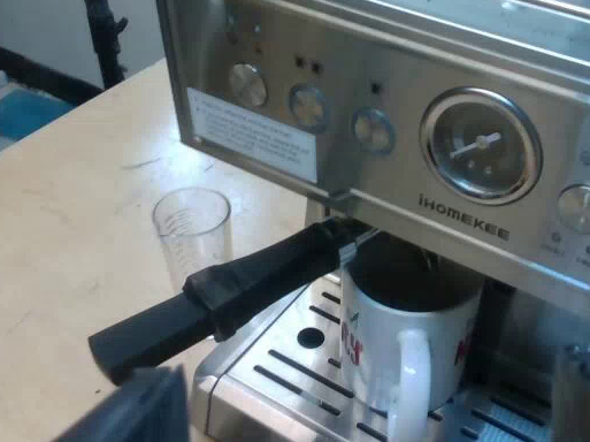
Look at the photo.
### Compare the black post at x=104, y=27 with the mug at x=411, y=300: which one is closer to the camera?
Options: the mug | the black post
the mug

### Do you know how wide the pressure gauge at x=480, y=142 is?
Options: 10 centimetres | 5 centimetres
5 centimetres

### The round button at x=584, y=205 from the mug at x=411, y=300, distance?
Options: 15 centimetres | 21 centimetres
15 centimetres

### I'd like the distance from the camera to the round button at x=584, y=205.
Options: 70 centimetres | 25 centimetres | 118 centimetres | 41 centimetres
25 centimetres

